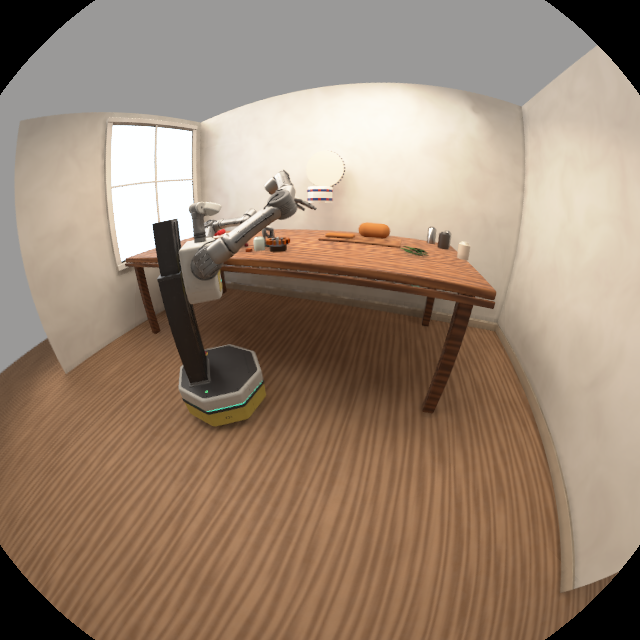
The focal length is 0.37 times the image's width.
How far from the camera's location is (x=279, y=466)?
1.05 metres

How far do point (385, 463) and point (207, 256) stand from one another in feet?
4.25

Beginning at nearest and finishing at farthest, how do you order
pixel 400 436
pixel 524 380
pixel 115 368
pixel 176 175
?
pixel 400 436 < pixel 524 380 < pixel 115 368 < pixel 176 175

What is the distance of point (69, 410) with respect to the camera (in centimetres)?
104.7

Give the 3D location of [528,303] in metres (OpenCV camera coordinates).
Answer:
(1.907, -0.151, 1.559)

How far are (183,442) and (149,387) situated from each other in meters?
0.67

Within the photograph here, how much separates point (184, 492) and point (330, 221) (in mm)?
2687

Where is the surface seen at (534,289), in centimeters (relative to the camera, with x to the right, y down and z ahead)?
(189.7, -27.0, 146.2)

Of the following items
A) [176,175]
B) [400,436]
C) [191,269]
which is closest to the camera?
[191,269]

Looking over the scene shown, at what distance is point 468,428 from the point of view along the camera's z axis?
3.888 feet

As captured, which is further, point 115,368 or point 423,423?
point 115,368

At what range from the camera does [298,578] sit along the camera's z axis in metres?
0.53

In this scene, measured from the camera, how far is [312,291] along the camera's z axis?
2.95 metres

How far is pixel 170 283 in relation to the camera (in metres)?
0.93

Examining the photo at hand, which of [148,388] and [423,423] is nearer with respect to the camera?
[423,423]

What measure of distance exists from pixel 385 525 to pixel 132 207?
3.47 meters

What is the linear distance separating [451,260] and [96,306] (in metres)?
3.31

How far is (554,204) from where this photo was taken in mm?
1042

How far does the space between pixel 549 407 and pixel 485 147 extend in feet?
7.82

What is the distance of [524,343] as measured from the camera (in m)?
1.55

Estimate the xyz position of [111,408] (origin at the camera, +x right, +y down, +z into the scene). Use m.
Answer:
(-1.584, 0.672, 1.203)

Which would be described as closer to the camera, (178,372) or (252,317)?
(178,372)

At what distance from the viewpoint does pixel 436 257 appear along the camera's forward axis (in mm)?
1353
